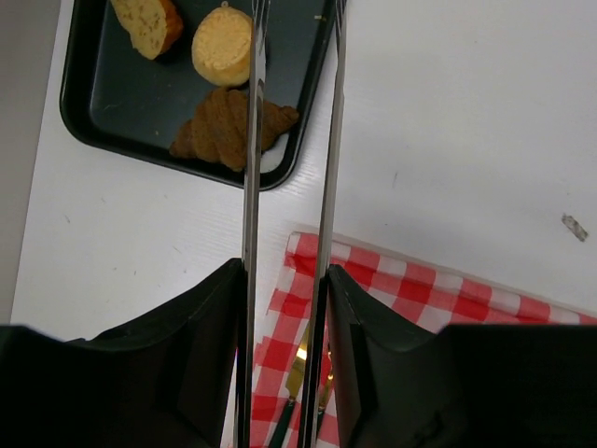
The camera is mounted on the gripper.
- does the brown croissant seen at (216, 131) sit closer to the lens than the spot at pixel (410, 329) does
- No.
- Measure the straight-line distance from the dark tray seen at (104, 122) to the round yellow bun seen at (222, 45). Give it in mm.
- Around 154 mm.
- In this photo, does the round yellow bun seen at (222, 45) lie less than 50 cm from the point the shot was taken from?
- Yes.
